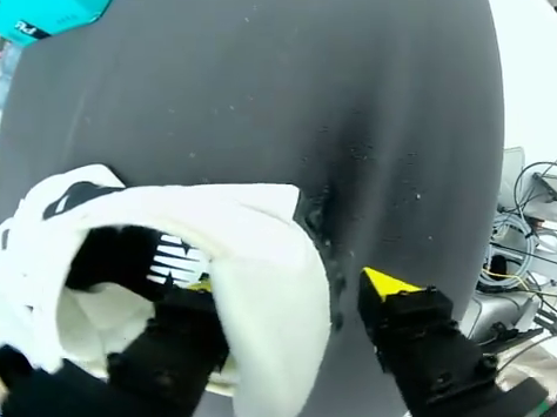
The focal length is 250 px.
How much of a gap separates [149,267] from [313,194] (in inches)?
4.22

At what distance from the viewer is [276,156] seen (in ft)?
0.499

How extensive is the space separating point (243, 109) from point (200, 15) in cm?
9.8

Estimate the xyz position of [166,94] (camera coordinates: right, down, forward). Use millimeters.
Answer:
(-85, -81, 155)

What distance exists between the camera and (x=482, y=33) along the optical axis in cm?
12.4

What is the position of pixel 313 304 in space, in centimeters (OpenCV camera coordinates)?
(1.1, 3.3, 7.9)

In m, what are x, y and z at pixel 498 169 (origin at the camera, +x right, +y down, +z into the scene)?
(0.174, -0.026, 0.137)

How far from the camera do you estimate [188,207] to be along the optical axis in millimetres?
87

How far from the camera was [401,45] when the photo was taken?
0.135m

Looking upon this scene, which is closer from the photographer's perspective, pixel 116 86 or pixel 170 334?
pixel 170 334

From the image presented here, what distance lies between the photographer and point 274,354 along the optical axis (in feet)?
0.216

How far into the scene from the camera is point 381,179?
0.147 m

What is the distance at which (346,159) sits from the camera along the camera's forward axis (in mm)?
148

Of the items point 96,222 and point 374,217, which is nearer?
point 96,222

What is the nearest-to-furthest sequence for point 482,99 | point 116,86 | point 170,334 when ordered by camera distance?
point 170,334, point 482,99, point 116,86

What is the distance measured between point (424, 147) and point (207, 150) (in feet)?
0.479

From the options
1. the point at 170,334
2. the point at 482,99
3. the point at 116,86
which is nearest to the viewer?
the point at 170,334

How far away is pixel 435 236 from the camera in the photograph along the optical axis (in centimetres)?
14.7

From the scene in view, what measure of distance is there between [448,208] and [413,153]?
0.158 feet

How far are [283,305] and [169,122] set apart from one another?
0.479 ft

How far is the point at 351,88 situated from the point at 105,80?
21.1 centimetres

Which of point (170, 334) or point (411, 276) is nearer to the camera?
point (170, 334)

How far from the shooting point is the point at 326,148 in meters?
0.149
